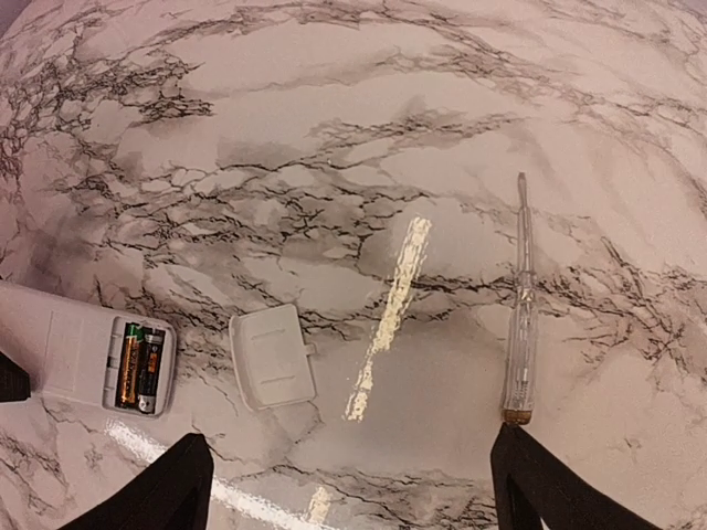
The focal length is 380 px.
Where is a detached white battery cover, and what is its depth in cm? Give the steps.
Position in the image: (268, 350)
Opposite edges: (264, 311), (282, 404)
Apparent size = sqrt((282 - 264)^2 + (404 - 311)^2) = 95 px
Actual size ≈ 4.8 cm
Depth = focal length * actual size / apparent size = 380 * 4.8 / 95 = 19.2 cm
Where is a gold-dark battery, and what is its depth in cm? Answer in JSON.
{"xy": [126, 392], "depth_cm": 16.5}
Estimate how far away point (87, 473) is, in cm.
17.5
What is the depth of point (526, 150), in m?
0.20
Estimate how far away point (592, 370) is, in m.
0.16
